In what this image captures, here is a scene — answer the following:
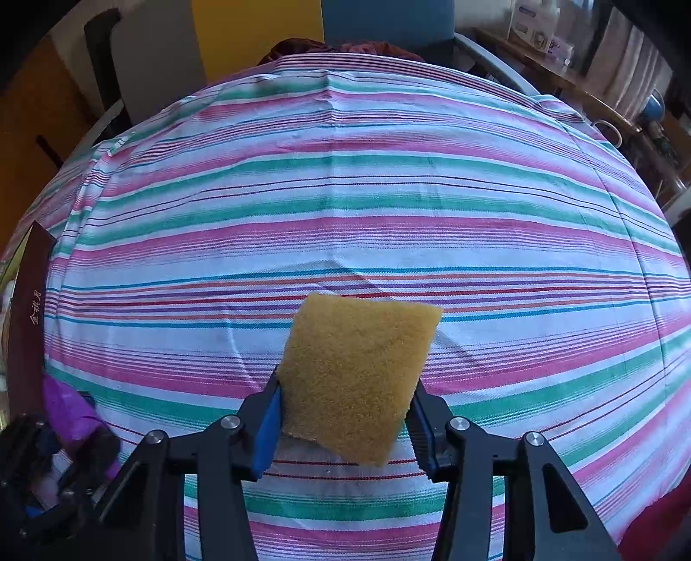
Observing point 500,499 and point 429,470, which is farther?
point 500,499

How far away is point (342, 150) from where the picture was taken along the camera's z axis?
7.32 inches

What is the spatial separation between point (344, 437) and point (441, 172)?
186 mm

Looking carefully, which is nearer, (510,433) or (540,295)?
(510,433)

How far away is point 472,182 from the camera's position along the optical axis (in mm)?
171

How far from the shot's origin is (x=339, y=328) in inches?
3.94

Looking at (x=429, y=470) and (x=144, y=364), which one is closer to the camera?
(x=429, y=470)

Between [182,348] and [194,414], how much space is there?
0.039 meters

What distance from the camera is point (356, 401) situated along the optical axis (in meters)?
0.092

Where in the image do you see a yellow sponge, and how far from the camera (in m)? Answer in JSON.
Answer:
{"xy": [359, 376], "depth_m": 0.093}

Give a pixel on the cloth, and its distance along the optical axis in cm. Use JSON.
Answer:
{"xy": [346, 194], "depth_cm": 16.9}

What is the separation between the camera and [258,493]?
0.104 m

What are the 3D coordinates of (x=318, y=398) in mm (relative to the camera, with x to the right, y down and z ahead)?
(-10, 37, 96)

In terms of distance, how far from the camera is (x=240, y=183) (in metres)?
0.178

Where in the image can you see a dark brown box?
(30, 319)

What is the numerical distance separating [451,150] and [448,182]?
4.4 centimetres

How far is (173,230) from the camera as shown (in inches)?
6.55

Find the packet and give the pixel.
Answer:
(69, 410)

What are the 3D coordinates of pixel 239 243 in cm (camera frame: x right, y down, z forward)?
(-6.7, -3.7, 15.8)

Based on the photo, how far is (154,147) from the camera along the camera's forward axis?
0.206 m

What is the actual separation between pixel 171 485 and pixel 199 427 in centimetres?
7.2
